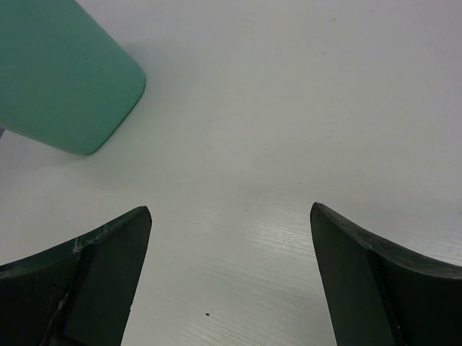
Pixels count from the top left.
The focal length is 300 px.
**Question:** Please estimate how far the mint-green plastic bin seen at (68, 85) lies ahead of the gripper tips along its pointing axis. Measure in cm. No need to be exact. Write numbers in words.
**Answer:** twenty-five centimetres

